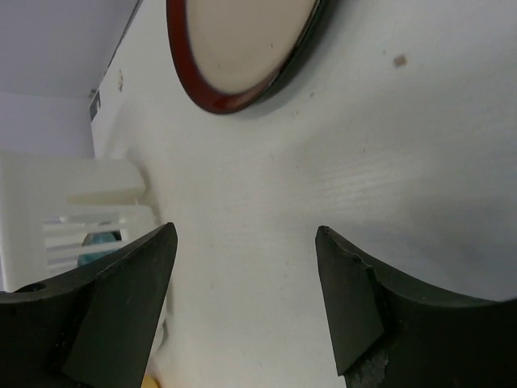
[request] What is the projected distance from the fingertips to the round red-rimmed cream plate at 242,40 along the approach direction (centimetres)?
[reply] 16.0 cm
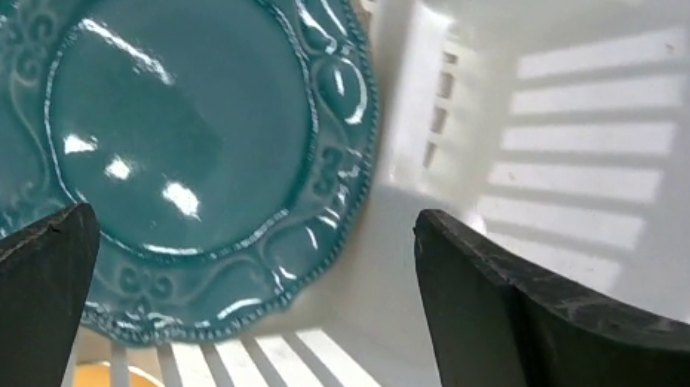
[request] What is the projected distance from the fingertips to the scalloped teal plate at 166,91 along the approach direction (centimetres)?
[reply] 10.4 cm
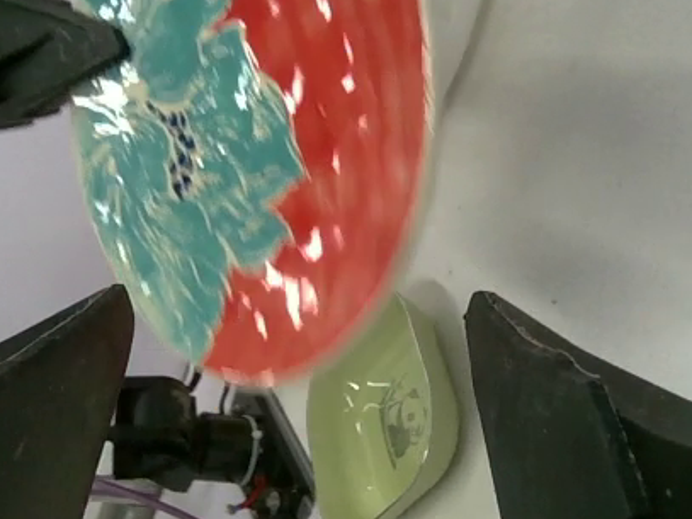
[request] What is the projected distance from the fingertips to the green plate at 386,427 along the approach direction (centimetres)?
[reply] 10.3 cm
